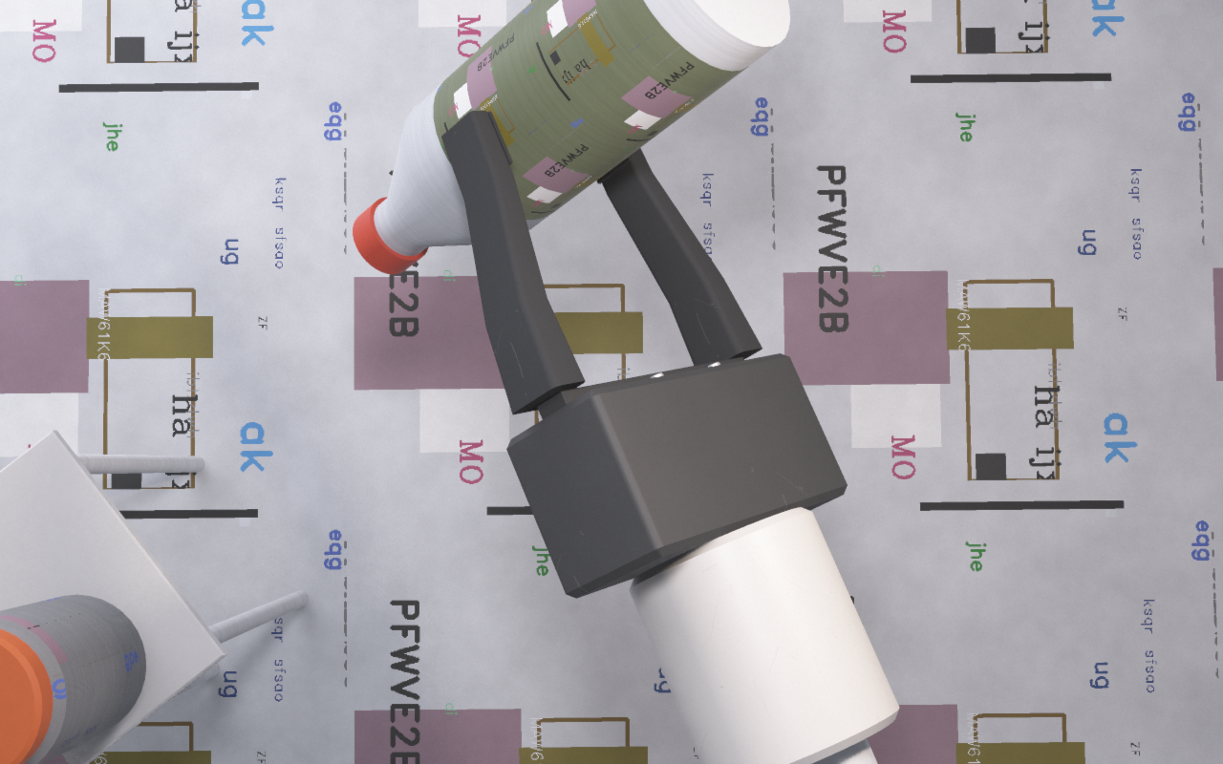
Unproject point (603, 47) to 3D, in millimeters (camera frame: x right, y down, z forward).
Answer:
(-3, -113, 503)

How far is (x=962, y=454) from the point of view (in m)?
0.939

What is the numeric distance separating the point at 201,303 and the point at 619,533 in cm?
53.7

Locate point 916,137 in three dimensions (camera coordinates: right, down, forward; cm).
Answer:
(19.4, -15.6, 95.0)

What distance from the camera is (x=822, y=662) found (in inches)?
19.55

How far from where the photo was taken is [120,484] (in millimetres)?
939

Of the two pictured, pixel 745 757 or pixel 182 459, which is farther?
pixel 182 459

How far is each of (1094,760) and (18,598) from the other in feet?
2.085

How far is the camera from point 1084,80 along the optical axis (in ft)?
3.124

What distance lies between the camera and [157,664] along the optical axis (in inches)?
27.38

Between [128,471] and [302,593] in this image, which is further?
[302,593]

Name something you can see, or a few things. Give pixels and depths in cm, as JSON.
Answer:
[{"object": "bottle", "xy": [563, 106], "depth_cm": 52.2}]

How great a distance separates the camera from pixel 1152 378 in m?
0.941

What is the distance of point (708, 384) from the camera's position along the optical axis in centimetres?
53.3

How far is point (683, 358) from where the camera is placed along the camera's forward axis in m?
0.943

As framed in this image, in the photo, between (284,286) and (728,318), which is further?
(284,286)

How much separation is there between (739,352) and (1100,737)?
1.618 feet

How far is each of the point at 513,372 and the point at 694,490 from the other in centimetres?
7.3
